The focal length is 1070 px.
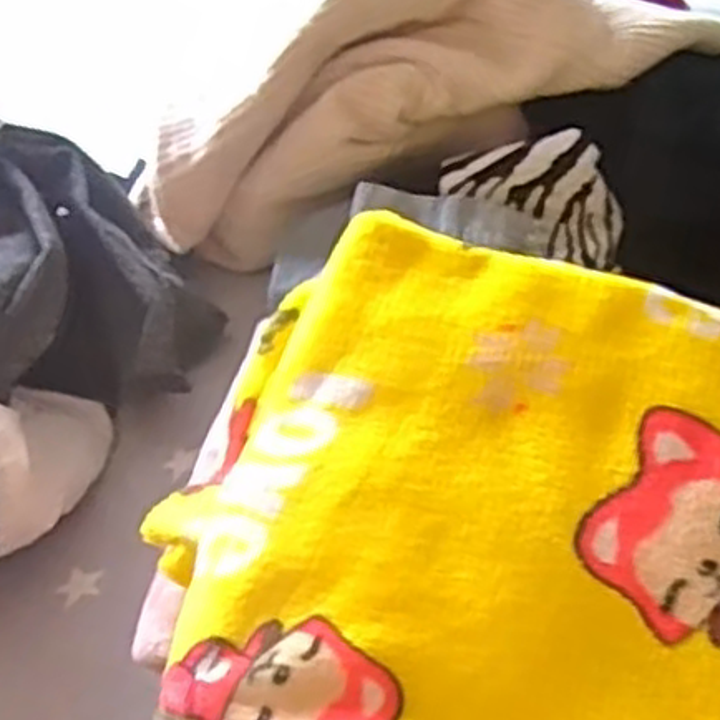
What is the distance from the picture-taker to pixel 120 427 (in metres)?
0.81

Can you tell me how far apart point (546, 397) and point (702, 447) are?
0.249 feet

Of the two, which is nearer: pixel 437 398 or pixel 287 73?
pixel 437 398

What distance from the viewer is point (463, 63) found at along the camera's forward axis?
2.532 ft

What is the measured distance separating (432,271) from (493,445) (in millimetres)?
109

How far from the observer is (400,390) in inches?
21.28

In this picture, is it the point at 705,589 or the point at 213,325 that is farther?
the point at 213,325

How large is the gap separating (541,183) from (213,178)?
0.26 meters

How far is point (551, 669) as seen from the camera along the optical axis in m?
0.46

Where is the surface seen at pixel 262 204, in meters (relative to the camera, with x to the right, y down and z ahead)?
(-0.077, -0.123, 0.842)

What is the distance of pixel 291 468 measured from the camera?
20.93 inches

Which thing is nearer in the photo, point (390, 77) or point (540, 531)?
point (540, 531)

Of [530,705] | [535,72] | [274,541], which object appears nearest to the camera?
[530,705]

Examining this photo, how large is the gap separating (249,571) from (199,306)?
0.37 m

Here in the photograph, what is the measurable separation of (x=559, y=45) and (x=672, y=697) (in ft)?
1.58

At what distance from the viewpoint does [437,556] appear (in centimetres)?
49.2

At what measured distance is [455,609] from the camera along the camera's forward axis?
478mm

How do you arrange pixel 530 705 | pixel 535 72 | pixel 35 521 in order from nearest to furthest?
pixel 530 705, pixel 35 521, pixel 535 72

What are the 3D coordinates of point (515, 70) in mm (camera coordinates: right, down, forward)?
(113, -211, 766)

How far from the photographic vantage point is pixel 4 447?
655mm

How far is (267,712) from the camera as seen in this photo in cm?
45.4

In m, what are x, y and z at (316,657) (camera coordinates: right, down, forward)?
(-0.019, 0.128, 0.468)
